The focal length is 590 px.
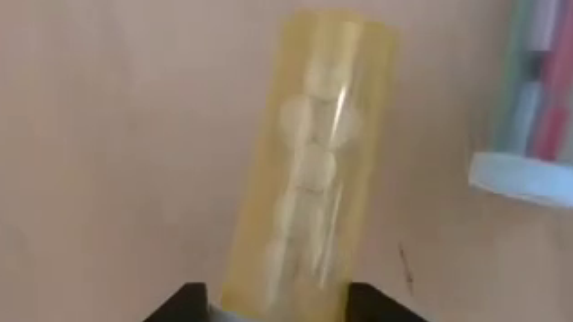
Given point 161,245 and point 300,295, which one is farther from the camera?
point 161,245

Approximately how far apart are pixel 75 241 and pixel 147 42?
0.060 meters

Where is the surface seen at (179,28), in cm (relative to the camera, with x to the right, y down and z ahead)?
(-2.9, -3.5, 15.8)

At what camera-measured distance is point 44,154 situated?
164 mm

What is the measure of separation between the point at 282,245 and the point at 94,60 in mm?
94

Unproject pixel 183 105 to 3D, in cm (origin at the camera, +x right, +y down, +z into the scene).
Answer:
(-2.8, -1.5, 15.9)

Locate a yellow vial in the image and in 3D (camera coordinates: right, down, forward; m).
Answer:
(308, 230), at (0.003, 0.012, 0.097)

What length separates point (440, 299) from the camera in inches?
5.99

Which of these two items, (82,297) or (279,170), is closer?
(279,170)

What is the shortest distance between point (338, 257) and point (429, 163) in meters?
0.061

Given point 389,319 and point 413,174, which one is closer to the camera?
point 389,319

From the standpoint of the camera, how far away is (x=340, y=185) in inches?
3.95

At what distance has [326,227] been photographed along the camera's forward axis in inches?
3.86

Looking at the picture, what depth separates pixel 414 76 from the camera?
0.496 ft

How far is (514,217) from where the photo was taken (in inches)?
5.88

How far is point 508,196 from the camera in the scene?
15.0 cm

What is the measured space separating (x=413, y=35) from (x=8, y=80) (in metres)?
0.113

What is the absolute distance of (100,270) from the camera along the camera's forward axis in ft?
0.534
